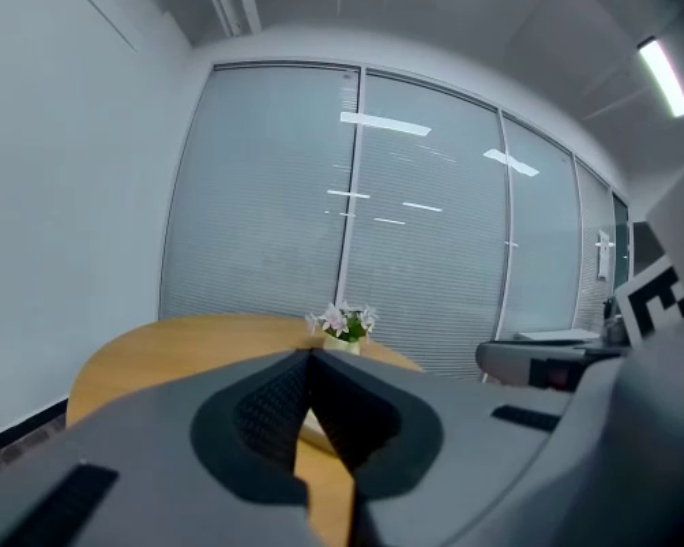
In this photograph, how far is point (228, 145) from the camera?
0.905m

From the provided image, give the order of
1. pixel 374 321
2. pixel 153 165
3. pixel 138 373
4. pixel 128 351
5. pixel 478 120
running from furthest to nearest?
pixel 478 120 → pixel 153 165 → pixel 374 321 → pixel 128 351 → pixel 138 373

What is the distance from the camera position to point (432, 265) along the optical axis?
113.2cm

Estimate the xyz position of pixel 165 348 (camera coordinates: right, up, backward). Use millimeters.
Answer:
(-482, -227, -438)

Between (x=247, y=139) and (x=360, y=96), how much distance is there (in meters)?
0.730

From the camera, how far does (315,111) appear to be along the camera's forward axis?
3.155 feet

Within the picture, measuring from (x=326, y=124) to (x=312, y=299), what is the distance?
97.4 cm

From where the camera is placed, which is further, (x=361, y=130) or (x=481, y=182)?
(x=481, y=182)

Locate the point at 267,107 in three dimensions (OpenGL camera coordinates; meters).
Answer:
(-0.402, 0.966, -0.915)

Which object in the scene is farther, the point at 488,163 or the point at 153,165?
the point at 488,163

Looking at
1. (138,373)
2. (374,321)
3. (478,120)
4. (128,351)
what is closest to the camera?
(138,373)

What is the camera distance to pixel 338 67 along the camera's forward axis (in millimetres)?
941

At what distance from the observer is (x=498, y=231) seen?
117.8 cm

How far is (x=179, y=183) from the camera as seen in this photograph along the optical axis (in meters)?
0.878

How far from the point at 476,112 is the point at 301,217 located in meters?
1.435

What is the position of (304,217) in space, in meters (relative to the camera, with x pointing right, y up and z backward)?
(-0.189, 0.288, -1.015)

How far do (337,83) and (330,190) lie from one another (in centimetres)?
71.8

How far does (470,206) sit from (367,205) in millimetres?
657

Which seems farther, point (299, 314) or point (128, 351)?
point (299, 314)

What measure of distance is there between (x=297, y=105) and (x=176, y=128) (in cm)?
76.3

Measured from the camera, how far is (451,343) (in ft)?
3.932

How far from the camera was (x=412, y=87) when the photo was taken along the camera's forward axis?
40.17 inches

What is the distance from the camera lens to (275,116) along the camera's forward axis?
0.930m
